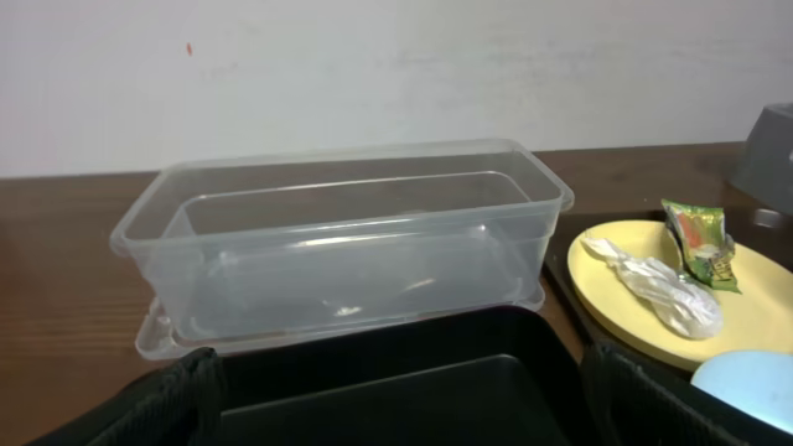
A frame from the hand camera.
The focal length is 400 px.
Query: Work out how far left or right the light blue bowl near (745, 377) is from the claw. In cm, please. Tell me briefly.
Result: 19.9 cm to the right.
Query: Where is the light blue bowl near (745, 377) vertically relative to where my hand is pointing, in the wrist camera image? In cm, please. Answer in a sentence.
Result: It's 10.7 cm down.
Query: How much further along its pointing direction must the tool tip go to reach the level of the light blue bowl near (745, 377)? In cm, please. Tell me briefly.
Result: Close to 9.6 cm.
